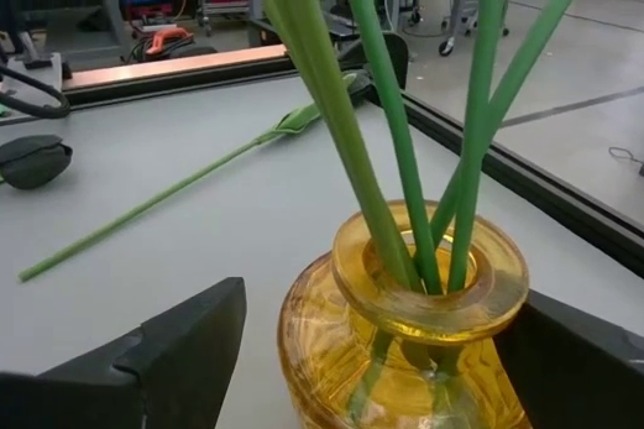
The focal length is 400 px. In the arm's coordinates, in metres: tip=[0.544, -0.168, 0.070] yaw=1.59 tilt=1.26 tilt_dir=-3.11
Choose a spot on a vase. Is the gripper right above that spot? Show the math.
Vase: at (404, 334)
Where the gripper would land: (370, 292)
Offset right in the picture ≈ 0.006 m
Offset up in the picture ≈ -0.022 m
Picture right, in the arm's axes = (cos(yaw), sin(yaw)) = (cos(1.59), sin(1.59)) = (-0.019, 1.000)
Picture up, in the arm's axes = (-sin(yaw), cos(yaw)) = (-1.000, -0.019)
Move = offset right × picture right + offset up × picture up = 0.006 × (-0.019, 1.000) + (-0.022) × (-1.000, -0.019) = (0.022, 0.006) m
Target = tip + move = (0.544, -0.168) + (0.022, 0.006) = (0.566, -0.162) m
Distance to move = √(0.022² + 0.006²) = 0.023 m
Lined up (within 0.02 m)? 0.023 ≥ 0.02, so no
